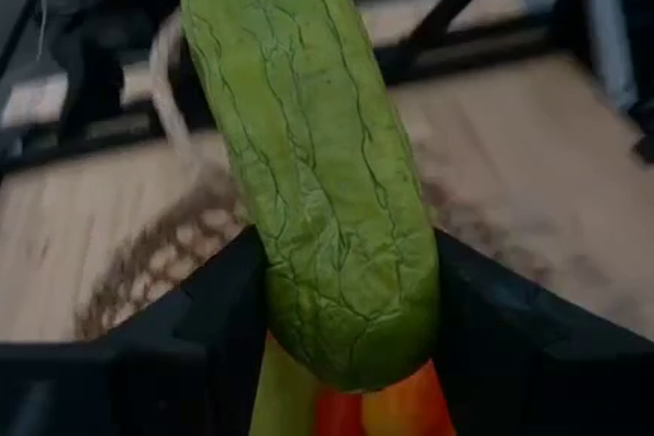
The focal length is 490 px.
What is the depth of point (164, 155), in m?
0.587
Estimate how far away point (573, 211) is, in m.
0.456
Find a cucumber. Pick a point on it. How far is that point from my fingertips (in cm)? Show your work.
Where the fingertips would meet: at (350, 254), depth ≈ 11.0 cm
Cucumber: at (317, 150), depth ≈ 9.1 cm
Forward = object depth − fingertip depth = 9.1 − 11.0 = -1.9 cm
Right of the fingertips ≈ -0.8 cm
Down from the fingertips ≈ -2.2 cm
Distance = √(forward² + right² + down²) = √((-1.9)² + (-0.8)² + (-2.2)²) = 3.0 cm
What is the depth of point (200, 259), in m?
0.336
